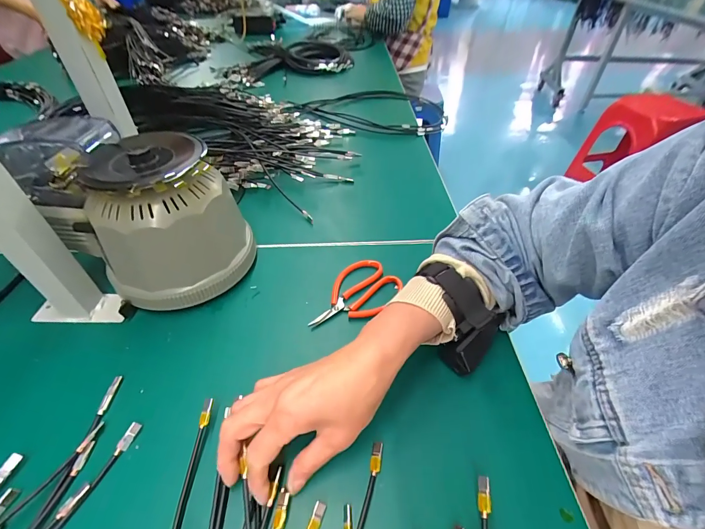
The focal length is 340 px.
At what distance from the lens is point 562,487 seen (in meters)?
0.260

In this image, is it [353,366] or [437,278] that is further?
[437,278]

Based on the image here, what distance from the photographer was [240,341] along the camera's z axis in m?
0.358

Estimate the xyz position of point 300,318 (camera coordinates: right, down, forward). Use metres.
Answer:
(-0.056, 0.059, 0.370)

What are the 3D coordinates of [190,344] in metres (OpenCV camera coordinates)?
(-0.167, 0.083, 0.351)

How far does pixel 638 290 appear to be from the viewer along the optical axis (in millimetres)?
205

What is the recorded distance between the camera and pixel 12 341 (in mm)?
348

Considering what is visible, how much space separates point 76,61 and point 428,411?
50.4 cm

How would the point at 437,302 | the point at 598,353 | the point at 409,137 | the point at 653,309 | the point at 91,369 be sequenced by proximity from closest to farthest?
the point at 653,309, the point at 598,353, the point at 437,302, the point at 91,369, the point at 409,137

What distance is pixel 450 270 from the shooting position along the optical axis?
12.10 inches

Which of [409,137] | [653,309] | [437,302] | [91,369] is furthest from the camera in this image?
[409,137]

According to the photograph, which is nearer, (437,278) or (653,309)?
(653,309)

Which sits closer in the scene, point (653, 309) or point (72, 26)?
point (653, 309)

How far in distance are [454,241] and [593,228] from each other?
108 millimetres

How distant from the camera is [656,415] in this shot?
19.6cm

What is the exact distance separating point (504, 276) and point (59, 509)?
38.8 cm

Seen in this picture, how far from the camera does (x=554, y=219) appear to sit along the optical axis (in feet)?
0.929

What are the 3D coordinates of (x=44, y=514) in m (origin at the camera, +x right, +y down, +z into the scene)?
(-0.221, 0.179, 0.244)

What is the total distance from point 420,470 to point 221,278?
0.271 meters

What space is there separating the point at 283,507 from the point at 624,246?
0.990 ft

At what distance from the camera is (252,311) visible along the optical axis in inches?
14.90

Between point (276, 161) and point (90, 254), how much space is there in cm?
28.5

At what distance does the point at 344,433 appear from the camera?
240 mm
